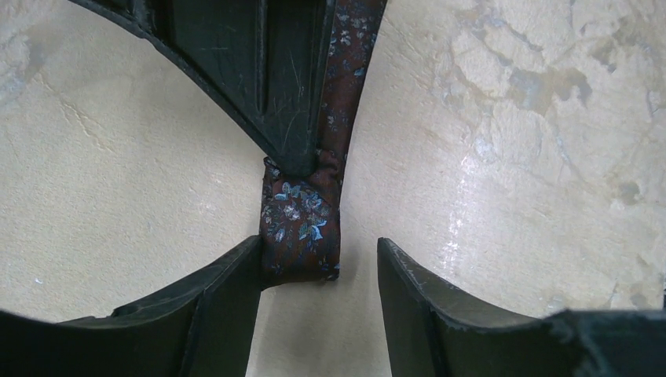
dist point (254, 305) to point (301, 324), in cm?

4

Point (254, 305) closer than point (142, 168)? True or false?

true

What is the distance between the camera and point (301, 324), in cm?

16

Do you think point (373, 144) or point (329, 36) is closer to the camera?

point (329, 36)

